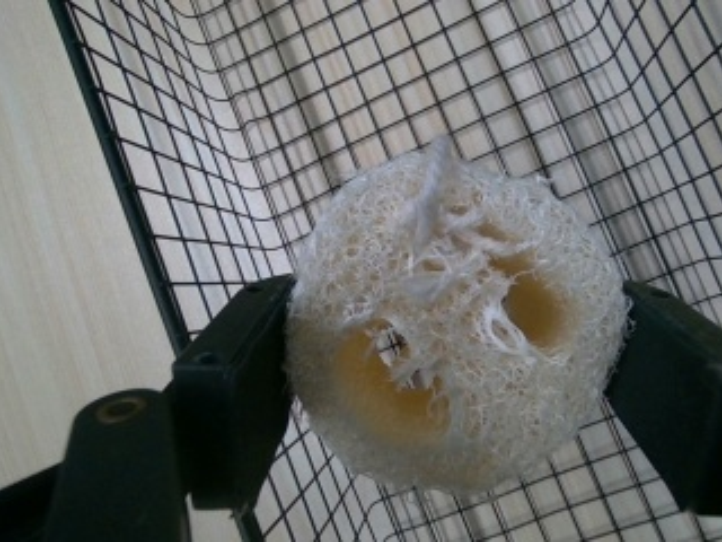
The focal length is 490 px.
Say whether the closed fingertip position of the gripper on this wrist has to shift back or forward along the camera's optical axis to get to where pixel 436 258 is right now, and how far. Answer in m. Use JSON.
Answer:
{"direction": "back", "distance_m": 0.032}

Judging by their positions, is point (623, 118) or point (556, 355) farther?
point (623, 118)

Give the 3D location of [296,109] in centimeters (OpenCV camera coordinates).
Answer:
(-2.5, -6.5, 20.0)

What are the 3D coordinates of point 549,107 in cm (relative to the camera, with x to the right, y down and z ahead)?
(7.0, -6.1, 17.7)

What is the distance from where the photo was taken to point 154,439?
2.38 inches

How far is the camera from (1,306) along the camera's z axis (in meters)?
0.23

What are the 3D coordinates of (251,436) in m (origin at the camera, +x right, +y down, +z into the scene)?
(-0.016, 0.025, 0.075)

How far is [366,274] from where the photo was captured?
81 millimetres

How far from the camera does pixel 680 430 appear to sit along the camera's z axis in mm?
70

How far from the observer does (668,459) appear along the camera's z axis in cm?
7.2

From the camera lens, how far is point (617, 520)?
6.68 inches

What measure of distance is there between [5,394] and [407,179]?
0.767 feet

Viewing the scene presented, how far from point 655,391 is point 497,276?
0.03 metres

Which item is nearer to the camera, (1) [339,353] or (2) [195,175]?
(1) [339,353]

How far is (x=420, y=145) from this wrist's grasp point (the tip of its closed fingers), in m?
0.09

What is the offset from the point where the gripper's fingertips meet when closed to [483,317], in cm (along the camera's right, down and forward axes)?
(0.2, 0.1, -3.3)

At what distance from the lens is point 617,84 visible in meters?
0.17

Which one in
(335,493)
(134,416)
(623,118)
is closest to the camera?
(134,416)

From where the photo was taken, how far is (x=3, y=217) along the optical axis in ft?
0.77

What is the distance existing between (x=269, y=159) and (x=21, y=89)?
124 millimetres

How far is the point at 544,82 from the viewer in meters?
0.18

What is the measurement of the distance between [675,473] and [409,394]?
4.3 cm

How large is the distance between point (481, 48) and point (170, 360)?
17.7 cm

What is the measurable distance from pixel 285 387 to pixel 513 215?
5.0 cm

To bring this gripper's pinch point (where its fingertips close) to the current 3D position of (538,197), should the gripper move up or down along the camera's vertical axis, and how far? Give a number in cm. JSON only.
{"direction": "up", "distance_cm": 1.9}

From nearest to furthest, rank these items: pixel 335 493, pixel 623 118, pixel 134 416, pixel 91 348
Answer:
pixel 134 416 < pixel 623 118 < pixel 335 493 < pixel 91 348

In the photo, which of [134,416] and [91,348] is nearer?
[134,416]
